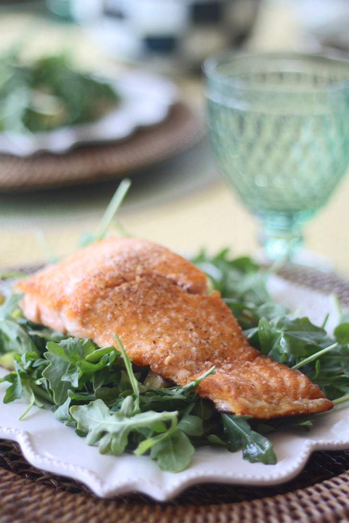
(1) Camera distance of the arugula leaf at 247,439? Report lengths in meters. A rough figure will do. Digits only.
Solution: 0.44
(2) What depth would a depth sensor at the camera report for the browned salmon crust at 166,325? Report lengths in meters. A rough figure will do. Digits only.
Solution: 0.49
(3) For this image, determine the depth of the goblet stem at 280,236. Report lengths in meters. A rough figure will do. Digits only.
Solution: 0.72
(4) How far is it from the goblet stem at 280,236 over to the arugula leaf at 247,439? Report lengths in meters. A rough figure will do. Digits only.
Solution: 0.30
